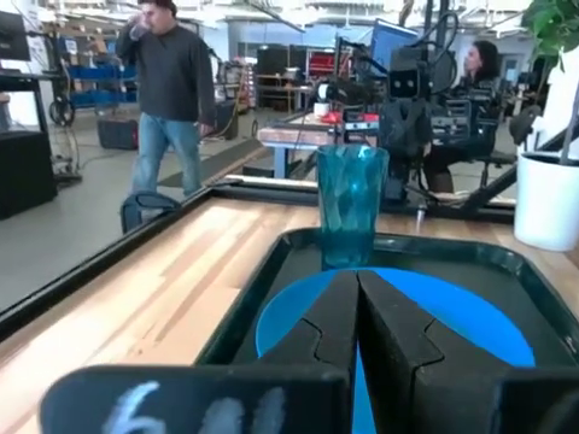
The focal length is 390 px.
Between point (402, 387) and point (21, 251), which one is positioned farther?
point (21, 251)

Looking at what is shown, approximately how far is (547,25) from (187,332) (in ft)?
2.043

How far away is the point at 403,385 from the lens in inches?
2.49

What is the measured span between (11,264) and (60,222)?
2.132 ft

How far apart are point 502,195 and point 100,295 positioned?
0.721 meters

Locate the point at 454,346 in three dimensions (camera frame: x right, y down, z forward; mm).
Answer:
(27, 21, 61)

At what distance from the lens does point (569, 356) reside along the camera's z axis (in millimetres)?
358

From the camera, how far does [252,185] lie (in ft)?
2.802

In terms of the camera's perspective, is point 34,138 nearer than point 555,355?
No

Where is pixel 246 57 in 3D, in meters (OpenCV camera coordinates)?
(-0.539, -2.059, 5.106)

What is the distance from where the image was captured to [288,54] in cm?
484.4

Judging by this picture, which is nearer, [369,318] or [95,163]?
[369,318]

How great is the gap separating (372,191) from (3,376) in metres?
0.413

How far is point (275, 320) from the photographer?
1.264 ft

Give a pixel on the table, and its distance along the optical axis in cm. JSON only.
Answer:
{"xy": [194, 271], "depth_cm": 52.3}

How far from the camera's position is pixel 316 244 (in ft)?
1.981

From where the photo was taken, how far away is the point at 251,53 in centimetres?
507.2

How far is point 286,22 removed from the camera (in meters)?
4.847
